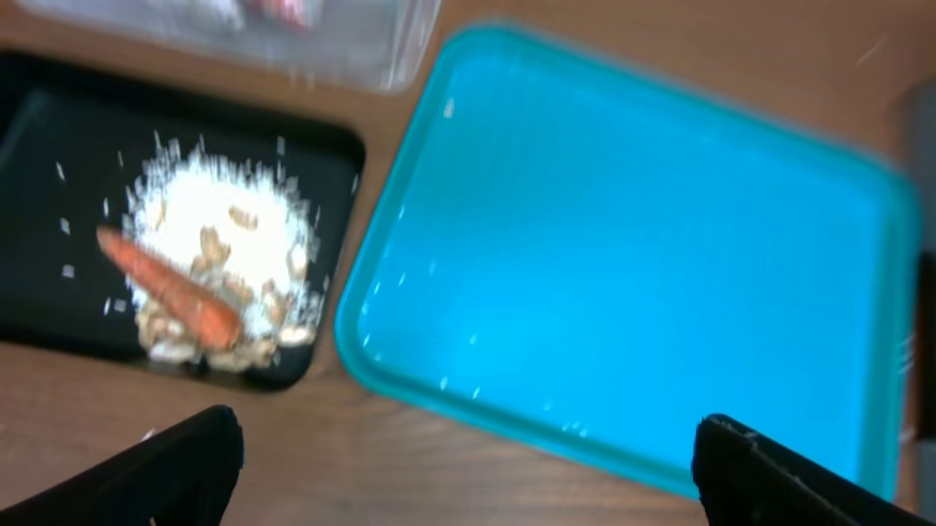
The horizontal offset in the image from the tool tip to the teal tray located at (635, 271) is 12.7 cm to the right.
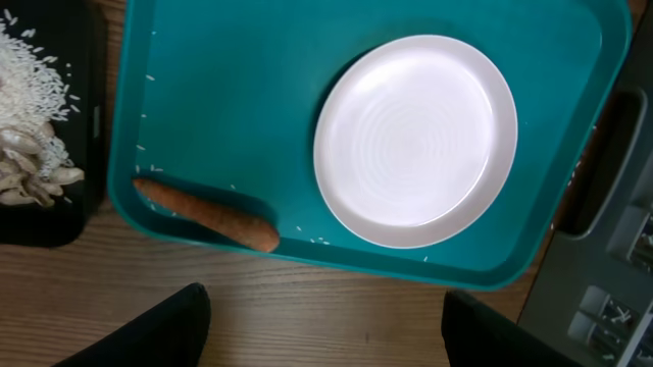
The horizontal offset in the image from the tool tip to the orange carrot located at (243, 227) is 6.9 cm to the left.
